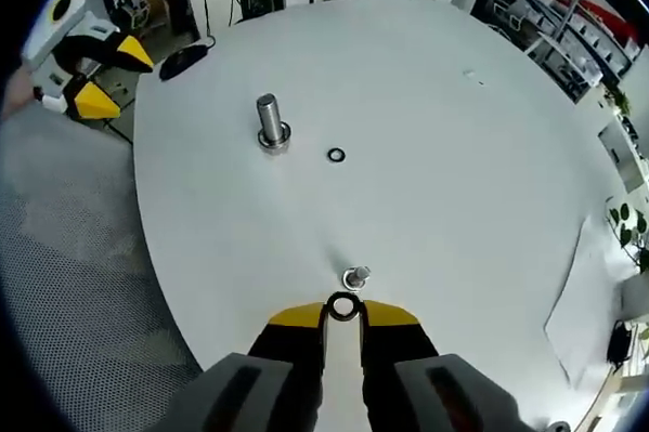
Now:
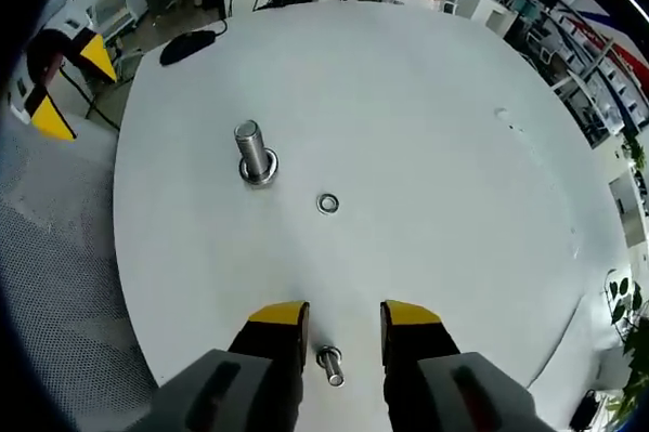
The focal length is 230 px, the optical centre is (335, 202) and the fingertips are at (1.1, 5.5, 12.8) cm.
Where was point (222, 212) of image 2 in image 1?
[247, 177]
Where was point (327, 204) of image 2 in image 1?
[335, 155]
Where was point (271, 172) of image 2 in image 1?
[286, 137]
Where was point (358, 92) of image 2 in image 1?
[344, 73]
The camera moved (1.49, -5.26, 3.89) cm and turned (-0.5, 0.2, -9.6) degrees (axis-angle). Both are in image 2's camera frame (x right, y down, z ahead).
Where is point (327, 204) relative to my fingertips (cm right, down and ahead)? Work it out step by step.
In image 1: (335, 155)
Lens distortion: small
With the camera's turn undone = (335, 155) rotated by (0.5, -0.2, 9.6) degrees = (342, 154)
Parallax in y = 154 − 204 = -50 px
Pixels from centre = 154 − 202 = -48 px
Depth = (focal length × move down − pixels from centre × move ahead) / parallax = (230 × (-5.26) − (-48) × 3.89) / (-50) = (-1209.8 − (-186.72)) / (-50) = -1023.08 / (-50) = 20.5 cm
Right of the camera = (x − centre x) × depth / focal length = (327 − 335) × 20.5 / 230 = -0.7 cm
Down from the camera = (y − centre y) × depth / focal length = (204 − 202) × 20.5 / 230 = 0.2 cm
From the fingertips = (right, down, depth) − fingertips = (-0.7, 0.2, 20.5) − (1.1, 5.5, 12.8) = (-1.8, -5.3, 7.7) cm
Between the fingers? no
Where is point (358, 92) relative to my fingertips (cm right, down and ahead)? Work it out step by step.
In image 1: (344, 73)
Lens distortion: too large to triangulate
Depth ≈ 26.7 cm
Right of the camera ≈ 2.9 cm
Down from the camera ≈ -14.1 cm
From the fingertips = (right, down, depth) − fingertips = (2.9, -14.1, 26.7) − (1.1, 5.5, 12.8) = (1.8, -19.6, 13.9) cm
Between the fingers? no
